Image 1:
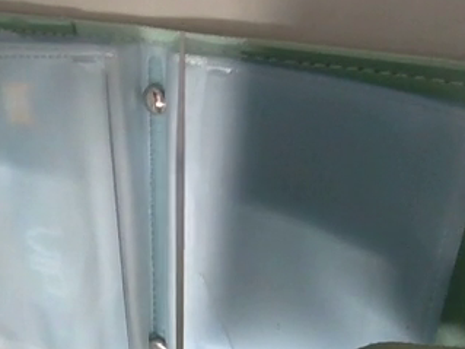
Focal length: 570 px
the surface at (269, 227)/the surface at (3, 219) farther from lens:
surface at (3, 219)
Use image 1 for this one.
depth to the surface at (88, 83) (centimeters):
13.5
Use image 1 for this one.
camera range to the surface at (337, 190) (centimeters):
12.2
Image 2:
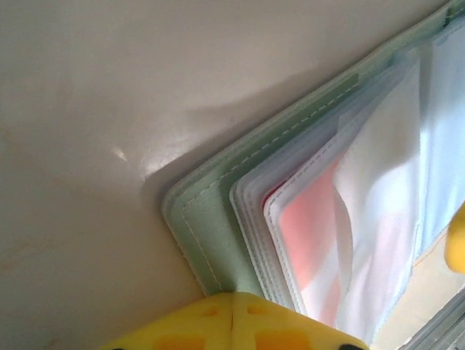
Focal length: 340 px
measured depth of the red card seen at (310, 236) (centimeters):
8.0
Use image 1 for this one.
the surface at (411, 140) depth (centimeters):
11.2
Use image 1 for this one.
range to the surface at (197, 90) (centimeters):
12.7
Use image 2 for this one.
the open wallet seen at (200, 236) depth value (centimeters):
7.4
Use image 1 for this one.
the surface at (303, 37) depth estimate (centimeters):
11.7
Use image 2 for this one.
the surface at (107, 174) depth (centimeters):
6.1
